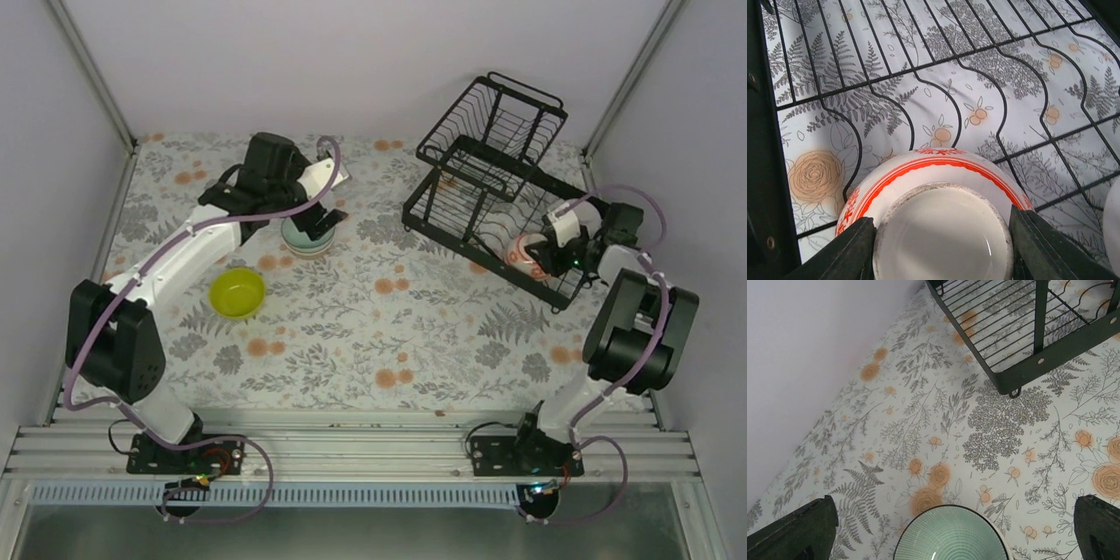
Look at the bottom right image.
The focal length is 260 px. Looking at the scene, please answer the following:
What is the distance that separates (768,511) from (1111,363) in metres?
0.55

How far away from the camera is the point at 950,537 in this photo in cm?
26.8

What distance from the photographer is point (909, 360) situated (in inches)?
17.68

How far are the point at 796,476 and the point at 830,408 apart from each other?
12.6 cm

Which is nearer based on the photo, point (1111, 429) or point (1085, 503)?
point (1085, 503)

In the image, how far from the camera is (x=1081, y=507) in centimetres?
8.6

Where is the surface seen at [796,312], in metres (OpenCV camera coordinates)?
(-0.194, -0.153, 0.369)

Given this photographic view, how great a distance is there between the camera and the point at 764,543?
0.07 m

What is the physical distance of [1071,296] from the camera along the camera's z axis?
0.39 meters

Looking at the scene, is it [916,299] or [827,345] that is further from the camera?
[916,299]

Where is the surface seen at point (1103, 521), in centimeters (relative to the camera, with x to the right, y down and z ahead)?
(5.1, 3.0, 7.3)

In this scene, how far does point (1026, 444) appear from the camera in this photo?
318 mm

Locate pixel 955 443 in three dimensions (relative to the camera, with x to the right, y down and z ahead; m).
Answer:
(0.031, 0.033, 0.352)

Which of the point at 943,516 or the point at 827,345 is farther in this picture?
the point at 827,345

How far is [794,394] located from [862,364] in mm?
130

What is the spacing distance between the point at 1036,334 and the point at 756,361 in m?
0.36

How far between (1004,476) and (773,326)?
365 millimetres

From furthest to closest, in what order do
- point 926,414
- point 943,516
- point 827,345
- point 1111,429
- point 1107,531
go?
point 827,345
point 926,414
point 1111,429
point 943,516
point 1107,531

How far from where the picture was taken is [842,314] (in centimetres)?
42.4

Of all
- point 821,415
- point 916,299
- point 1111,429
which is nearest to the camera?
point 1111,429

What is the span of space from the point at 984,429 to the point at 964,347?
0.504ft

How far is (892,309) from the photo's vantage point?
499mm

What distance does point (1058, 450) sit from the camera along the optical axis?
0.30 m
